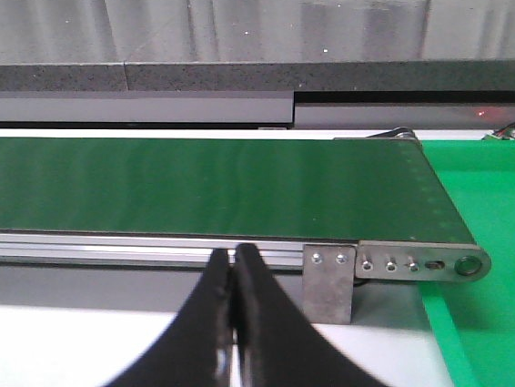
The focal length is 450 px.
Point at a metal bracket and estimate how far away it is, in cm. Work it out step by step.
Pixel: (328, 264)
Edge pixels: (303, 284), (353, 284)
Size in pixels = 353 - 303 = 50 px
Real size ~ 3.3 cm
Distance = focal length * real size / size in pixels = 450 * 3.3 / 50 = 29.7 cm
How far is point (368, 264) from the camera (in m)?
0.29
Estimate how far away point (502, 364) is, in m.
0.29
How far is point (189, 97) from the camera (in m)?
0.61
